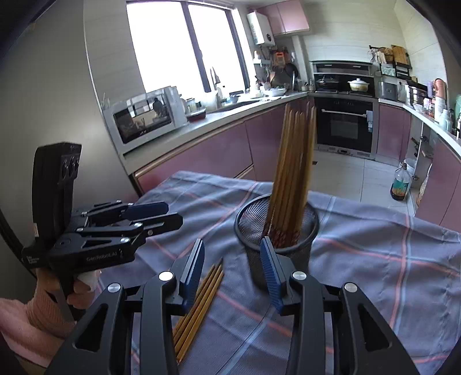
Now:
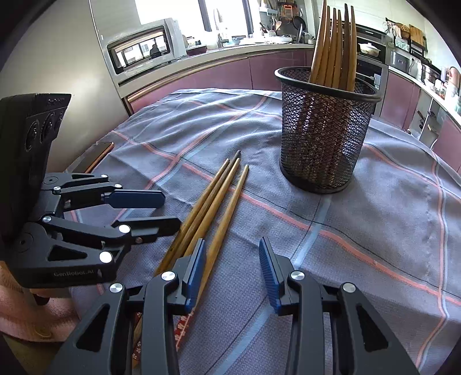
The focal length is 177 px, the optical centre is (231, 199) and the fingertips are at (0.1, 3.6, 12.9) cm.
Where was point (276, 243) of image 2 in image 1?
[238, 328]
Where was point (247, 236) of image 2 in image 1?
[221, 323]
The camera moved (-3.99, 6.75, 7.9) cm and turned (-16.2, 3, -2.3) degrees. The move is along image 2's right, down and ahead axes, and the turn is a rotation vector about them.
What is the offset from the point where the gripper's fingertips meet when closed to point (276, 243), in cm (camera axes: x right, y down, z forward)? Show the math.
Same point in image 1: (238, 328)
Lens distortion: large, but it mostly cancels out here
Without the rotation = (238, 328) rotated by (16.2, -3, 2.3) degrees = (225, 263)
Shift in x = 225 − 276 = -51 px
Pixels from centre = 225 − 231 = -6 px
Depth = (focal length × move right − pixels from centre × move ahead) ÷ shift = (177 × (-3.99) − (-6) × 7.9) ÷ (-51) = (-706.23 − (-47.4)) ÷ (-51) = -658.83 ÷ (-51) = 12.9 cm
Right of the camera ≈ 3.4 cm
Down from the camera ≈ 3.3 cm
Offset = (right, down, depth) − fingertips = (3.4, 3.3, 12.9) − (0.1, 3.6, 12.9) = (3.3, -0.3, 0.0) cm
If I closed now, would that point be between the fingertips? maybe
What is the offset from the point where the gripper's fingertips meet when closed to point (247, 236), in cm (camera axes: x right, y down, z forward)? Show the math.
Same point in image 1: (221, 323)
Lens distortion: large, but it mostly cancels out here
Without the rotation = (221, 323) rotated by (16.2, -3, 2.3) degrees = (210, 259)
Shift in x = 210 − 247 = -37 px
Pixels from centre = 210 − 231 = -21 px
Depth = (focal length × move right − pixels from centre × move ahead) ÷ shift = (177 × (-3.99) − (-21) × 7.9) ÷ (-37) = (-706.23 − (-165.9)) ÷ (-37) = -540.33 ÷ (-37) = 14.6 cm
Right of the camera = (x − centre x) × depth ÷ focal length = (247 − 231) × 14.6 ÷ 177 = 1.3 cm
Down from the camera = (y − centre y) × depth ÷ focal length = (236 − 199) × 14.6 ÷ 177 = 3.1 cm
Offset = (right, down, depth) − fingertips = (1.3, 3.1, 14.6) − (0.1, 3.6, 12.9) = (1.2, -0.5, 1.7) cm
If I closed now, would that point be between the fingertips? no
